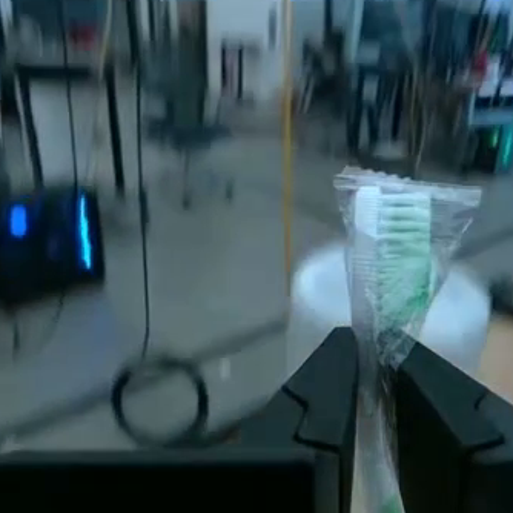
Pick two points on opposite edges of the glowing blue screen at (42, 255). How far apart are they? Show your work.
Real size ~ 45.8 cm
Endpoints: (32, 192), (49, 294)
Size in pixels = sqrt((49 - 32)**2 + (294 - 192)**2) = 103 px
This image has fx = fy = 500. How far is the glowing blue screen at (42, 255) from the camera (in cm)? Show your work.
Depth = focal length * real size / size in pixels = 500 * 45.8 / 103 = 222.3 cm
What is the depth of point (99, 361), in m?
1.859
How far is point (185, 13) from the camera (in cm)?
337.7
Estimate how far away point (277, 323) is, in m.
2.170
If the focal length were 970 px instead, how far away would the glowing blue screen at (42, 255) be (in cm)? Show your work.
Depth = focal length * real size / size in pixels = 970 * 45.8 / 103 = 431.3 cm
